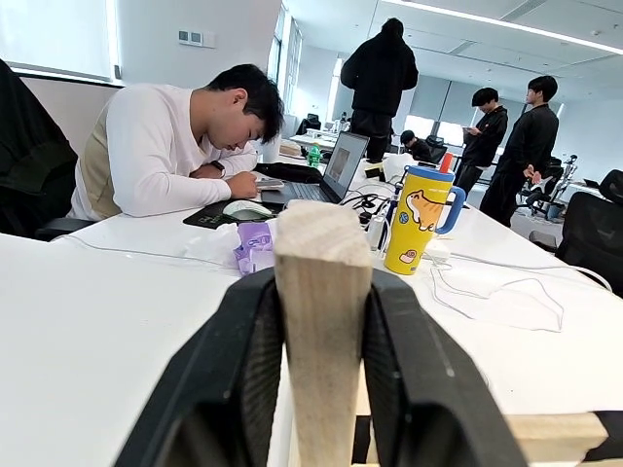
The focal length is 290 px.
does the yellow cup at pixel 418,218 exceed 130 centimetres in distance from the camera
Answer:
no
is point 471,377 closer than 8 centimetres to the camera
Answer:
yes
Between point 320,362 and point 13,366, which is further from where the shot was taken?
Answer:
point 13,366
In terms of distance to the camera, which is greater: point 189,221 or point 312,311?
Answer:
point 189,221
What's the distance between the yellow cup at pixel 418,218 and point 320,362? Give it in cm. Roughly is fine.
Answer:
53 centimetres
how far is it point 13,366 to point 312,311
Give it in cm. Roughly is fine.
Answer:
39 centimetres
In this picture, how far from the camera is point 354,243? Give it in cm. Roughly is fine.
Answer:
8 centimetres
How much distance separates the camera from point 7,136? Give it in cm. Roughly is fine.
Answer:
90 centimetres
